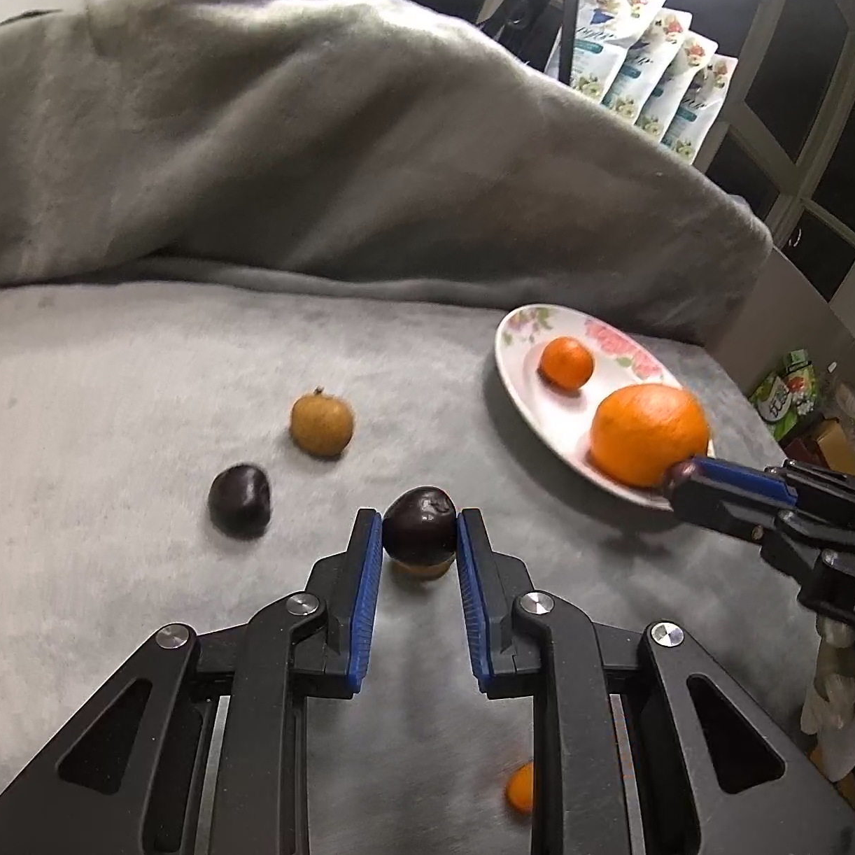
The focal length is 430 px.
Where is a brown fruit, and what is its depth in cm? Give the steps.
Pixel: (320, 418)
Edge pixels: (292, 409), (350, 439)
Apparent span = √((350 - 292)² + (439 - 409)²) = 65 px
Physical span ≈ 2.9 cm
Depth = focal length · physical span / apparent span = 430 · 2.9 / 65 = 19.2 cm
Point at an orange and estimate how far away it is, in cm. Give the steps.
Pixel: (565, 361)
Edge pixels: (546, 346), (587, 380)
Apparent span = √((587 - 546)² + (380 - 346)²) = 53 px
Physical span ≈ 3.6 cm
Depth = focal length · physical span / apparent span = 430 · 3.6 / 53 = 29.2 cm
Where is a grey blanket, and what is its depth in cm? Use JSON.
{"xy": [250, 118], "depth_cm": 18.4}
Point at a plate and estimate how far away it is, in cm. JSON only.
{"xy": [561, 418], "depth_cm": 26.7}
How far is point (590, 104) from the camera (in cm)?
24.1
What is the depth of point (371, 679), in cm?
13.1
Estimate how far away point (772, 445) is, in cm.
36.9
